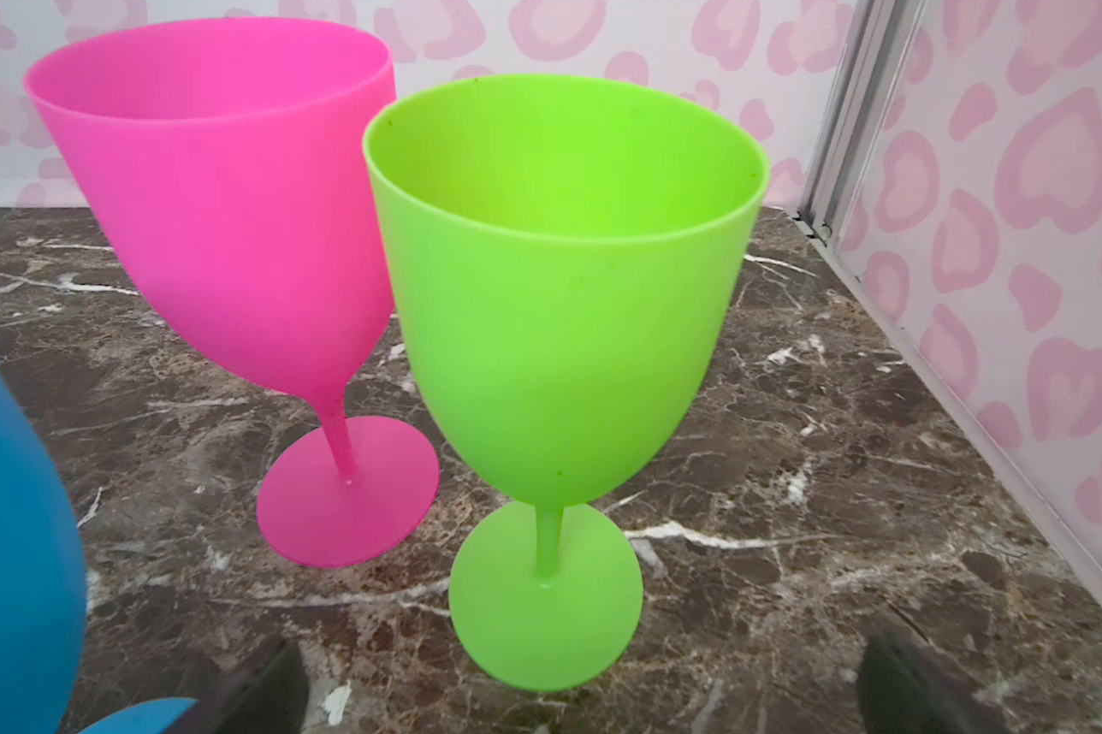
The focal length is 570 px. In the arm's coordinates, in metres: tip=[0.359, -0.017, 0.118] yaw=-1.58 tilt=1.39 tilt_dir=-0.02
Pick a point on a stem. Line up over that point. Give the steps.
Stem: at (547, 539)
Going straight down, the gripper lands: below the image
Offset right in the image ≈ -0.007 m
Offset up in the image ≈ 0.075 m
Image right, in the arm's axes = (cos(yaw), sin(yaw)) = (cos(-1.58), sin(-1.58)) = (-0.009, -1.000)
Image up, in the arm's axes = (-sin(yaw), cos(yaw)) = (1.000, -0.009)
Move = offset right * image right + offset up * image up = -0.007 * (-0.009, -1.000) + 0.075 * (1.000, -0.009) = (0.075, 0.006) m
Goal = tip + move = (0.359, -0.017) + (0.075, 0.006) = (0.434, -0.011) m
Length of the move = sqrt(0.075^2 + 0.006^2) = 0.075 m
Already lined up (within 0.02 m)? 0.075 >= 0.02, so no
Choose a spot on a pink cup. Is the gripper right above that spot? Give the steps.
Pink cup: at (204, 121)
Going straight down, the gripper lands: below the image
Offset right in the image ≈ -0.078 m
Offset up in the image ≈ 0.076 m
Image right, in the arm's axes = (cos(yaw), sin(yaw)) = (cos(-1.58), sin(-1.58)) = (-0.009, -1.000)
Image up, in the arm's axes = (-sin(yaw), cos(yaw)) = (1.000, -0.009)
Move = offset right * image right + offset up * image up = -0.078 * (-0.009, -1.000) + 0.076 * (1.000, -0.009) = (0.077, 0.077) m
Goal = tip + move = (0.359, -0.017) + (0.077, 0.077) = (0.436, 0.060) m
Length of the move = sqrt(0.077^2 + 0.077^2) = 0.109 m
Lined up (within 0.02 m)? 0.109 >= 0.02, so no
